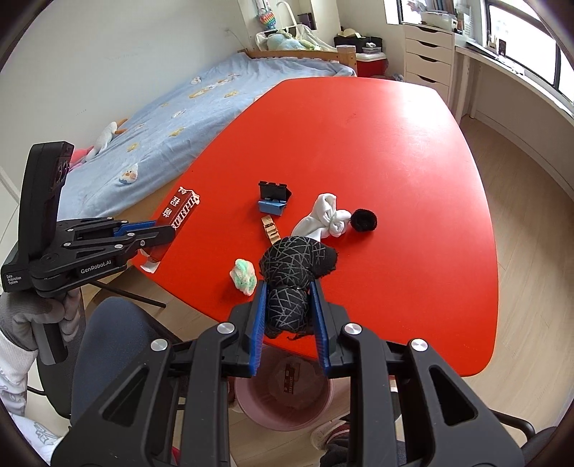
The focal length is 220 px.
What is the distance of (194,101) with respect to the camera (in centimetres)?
95.6

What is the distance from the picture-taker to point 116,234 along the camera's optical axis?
0.165m

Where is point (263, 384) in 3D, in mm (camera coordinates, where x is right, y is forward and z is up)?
(-63, 505, -420)

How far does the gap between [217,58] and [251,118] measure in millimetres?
1451

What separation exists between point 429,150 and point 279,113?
334 millimetres

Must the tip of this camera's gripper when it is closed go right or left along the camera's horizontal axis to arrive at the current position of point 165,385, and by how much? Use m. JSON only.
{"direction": "left", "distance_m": 0.041}

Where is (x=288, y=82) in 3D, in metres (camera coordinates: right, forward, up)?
(0.006, 0.611, 0.498)

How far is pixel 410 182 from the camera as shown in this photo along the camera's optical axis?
0.268 m

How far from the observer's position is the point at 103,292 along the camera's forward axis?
0.829m

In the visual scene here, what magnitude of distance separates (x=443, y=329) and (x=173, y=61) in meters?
1.949

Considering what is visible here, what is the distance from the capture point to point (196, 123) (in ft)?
2.113

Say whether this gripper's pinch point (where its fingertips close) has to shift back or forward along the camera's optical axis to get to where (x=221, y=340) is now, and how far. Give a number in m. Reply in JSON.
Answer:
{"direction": "back", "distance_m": 0.058}

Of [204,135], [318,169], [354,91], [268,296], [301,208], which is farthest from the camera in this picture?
[204,135]

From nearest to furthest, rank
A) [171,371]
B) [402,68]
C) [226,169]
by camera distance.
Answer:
[171,371] → [226,169] → [402,68]

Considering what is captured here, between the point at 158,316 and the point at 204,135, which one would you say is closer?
the point at 204,135

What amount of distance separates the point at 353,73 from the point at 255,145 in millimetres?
697

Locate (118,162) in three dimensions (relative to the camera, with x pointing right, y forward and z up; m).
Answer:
(-0.767, 0.757, 0.321)

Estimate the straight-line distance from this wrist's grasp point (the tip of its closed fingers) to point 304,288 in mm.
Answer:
19

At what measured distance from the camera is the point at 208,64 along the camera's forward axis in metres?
1.289

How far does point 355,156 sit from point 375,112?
0.178m

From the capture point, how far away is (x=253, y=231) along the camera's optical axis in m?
0.274

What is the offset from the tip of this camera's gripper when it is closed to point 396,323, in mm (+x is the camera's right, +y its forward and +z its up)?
(101, 46, -48)

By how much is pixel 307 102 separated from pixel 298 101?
0.033m

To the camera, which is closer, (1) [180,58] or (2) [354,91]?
(2) [354,91]

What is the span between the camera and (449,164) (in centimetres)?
27.2

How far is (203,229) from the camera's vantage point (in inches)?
11.62

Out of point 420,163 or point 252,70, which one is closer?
point 420,163
